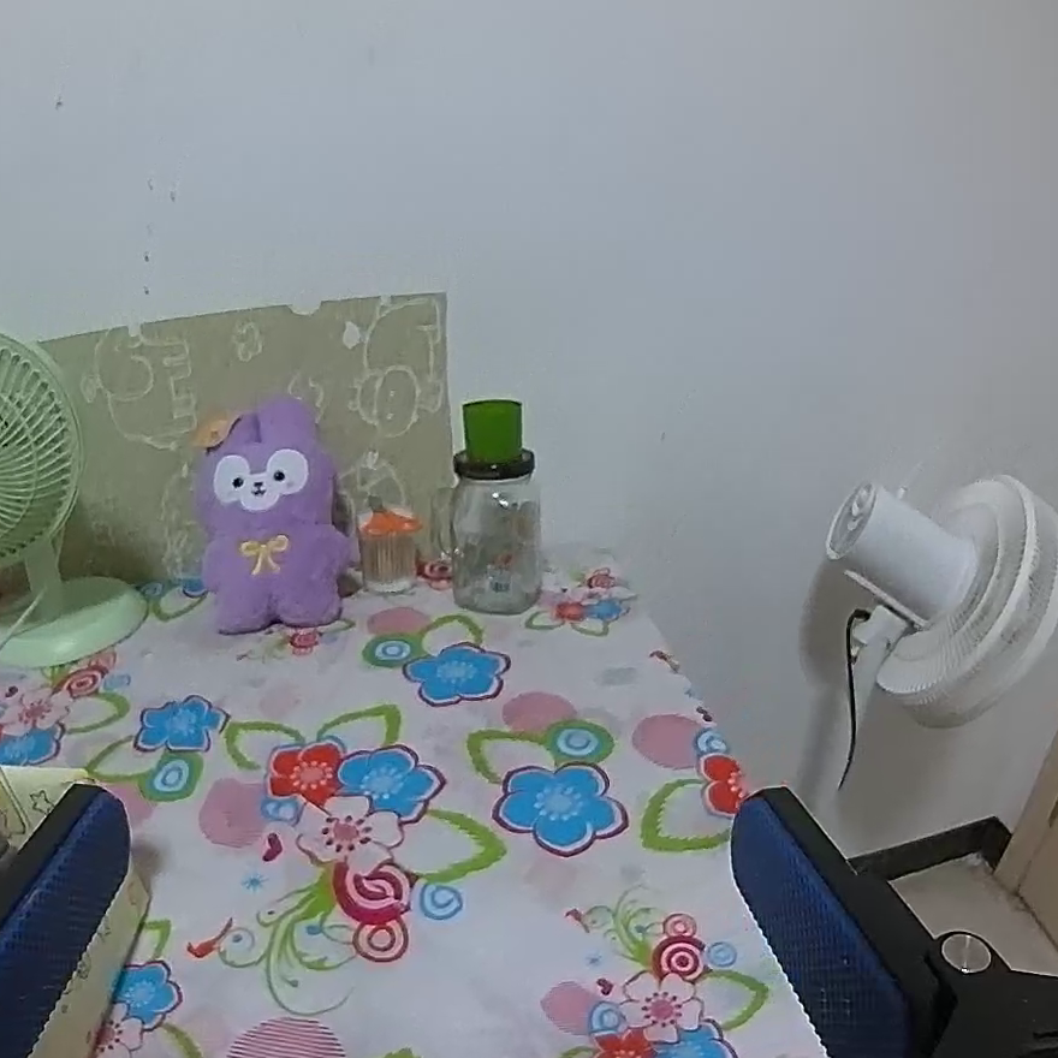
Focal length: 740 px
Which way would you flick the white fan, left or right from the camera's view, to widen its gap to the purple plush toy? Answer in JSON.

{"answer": "right"}

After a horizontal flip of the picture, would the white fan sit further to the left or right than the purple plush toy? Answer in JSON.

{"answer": "left"}

